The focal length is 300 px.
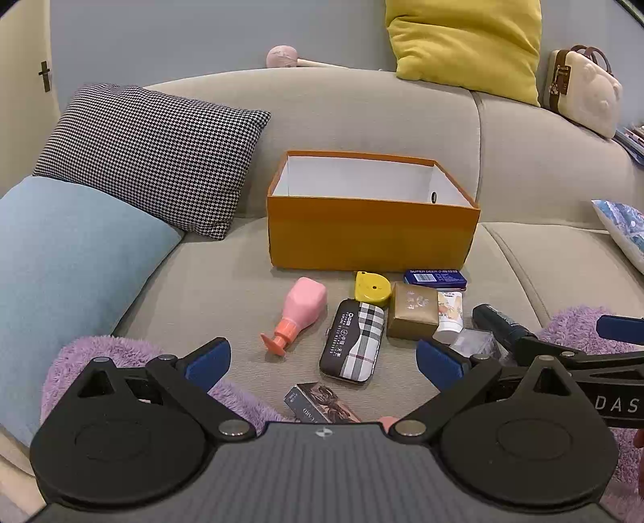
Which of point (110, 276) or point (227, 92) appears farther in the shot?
point (227, 92)

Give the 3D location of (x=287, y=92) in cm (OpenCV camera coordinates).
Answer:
(-6.4, -33.0, 48.9)

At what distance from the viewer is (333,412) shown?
0.839ft

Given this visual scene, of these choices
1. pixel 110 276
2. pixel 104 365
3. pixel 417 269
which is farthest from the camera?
pixel 417 269

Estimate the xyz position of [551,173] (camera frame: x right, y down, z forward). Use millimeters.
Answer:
(544, -231, 538)

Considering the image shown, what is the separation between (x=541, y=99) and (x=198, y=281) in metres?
0.953

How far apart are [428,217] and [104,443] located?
37.4 cm

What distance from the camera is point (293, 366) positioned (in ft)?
1.058

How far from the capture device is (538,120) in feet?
1.674

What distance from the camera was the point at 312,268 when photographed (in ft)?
1.370

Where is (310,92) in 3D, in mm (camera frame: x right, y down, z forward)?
(-23, -330, 491)

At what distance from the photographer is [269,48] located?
550mm

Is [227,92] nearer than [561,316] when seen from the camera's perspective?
No

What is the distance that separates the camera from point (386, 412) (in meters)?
0.289

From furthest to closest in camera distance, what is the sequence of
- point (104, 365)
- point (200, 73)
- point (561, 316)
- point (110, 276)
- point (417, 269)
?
point (200, 73), point (417, 269), point (110, 276), point (561, 316), point (104, 365)

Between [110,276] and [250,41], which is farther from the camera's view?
[250,41]

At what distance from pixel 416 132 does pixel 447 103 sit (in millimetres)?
103

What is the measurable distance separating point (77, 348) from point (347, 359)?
0.284 metres

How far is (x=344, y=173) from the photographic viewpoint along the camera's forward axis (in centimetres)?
52.6

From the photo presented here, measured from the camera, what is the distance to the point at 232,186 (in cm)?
47.1

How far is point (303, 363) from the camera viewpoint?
326 mm

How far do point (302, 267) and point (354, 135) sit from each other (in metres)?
0.280

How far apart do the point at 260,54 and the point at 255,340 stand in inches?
24.48
